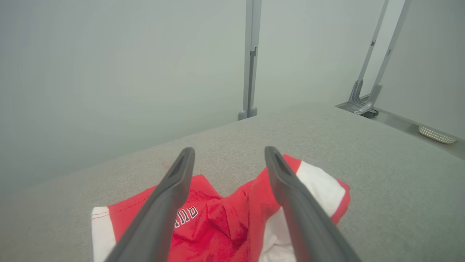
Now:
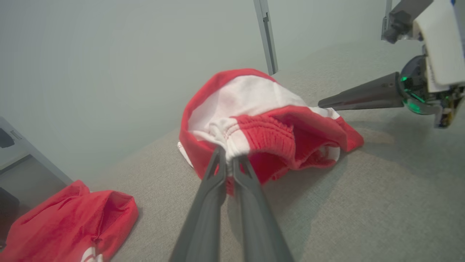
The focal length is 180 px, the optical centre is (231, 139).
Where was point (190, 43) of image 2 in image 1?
[162, 55]
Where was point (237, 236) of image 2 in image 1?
out of view
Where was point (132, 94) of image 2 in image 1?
[69, 95]
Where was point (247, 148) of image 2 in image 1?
moved
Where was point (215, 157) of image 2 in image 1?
moved
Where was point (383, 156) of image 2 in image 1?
out of view
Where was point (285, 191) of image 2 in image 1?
out of view
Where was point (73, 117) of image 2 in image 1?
out of view
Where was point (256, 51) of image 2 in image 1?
[235, 82]
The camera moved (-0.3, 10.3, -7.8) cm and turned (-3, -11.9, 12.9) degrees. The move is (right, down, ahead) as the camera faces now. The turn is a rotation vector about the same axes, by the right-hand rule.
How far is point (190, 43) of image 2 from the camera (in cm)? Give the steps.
Same point in image 1: (162, 55)
Lens distortion: small
With the camera's turn undone = (162, 55) rotated by (3, 11.9, -12.9) degrees = (184, 62)
Shift in y = 62 - 43 = 19 px
Pixels from centre = 62 - 139 = -77 px
Depth = (focal length * move down - pixels from centre * move ahead) / shift = (180 * 10.3 - (-77) * (-7.8)) / 19 = (1854 - 600.6) / 19 = 1253.4 / 19 = 66.0 cm
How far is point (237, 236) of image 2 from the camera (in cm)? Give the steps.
Same point in image 1: out of view, so can't triangulate
Estimated depth ≈ 18.2 cm
